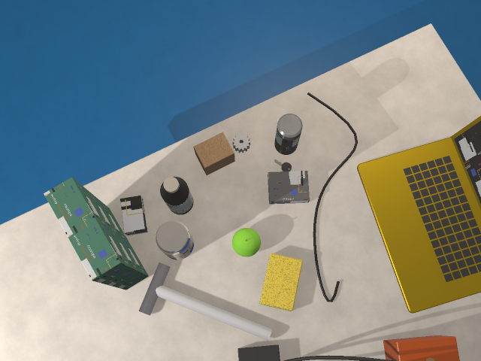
how far between the laptop @ (431, 216) and the hammer @ (196, 305)
Use meters. No need to be exact.

0.5

Work out how far the gear @ (241, 140) is from point (232, 315). Use meters. No need to be exact.

0.4

Estimate the distance that separates the jar @ (174, 240) and point (293, 130). Use meters. No need to be exact.

0.3

How far back from the lens is the hammer @ (196, 305), in meters? No need to be exact.

1.2

Distance of point (462, 199) from the lens, in meters? No need to be exact.

1.3

What's the range from the camera to the laptop @ (431, 216), in meters? No need to be exact.

1.2

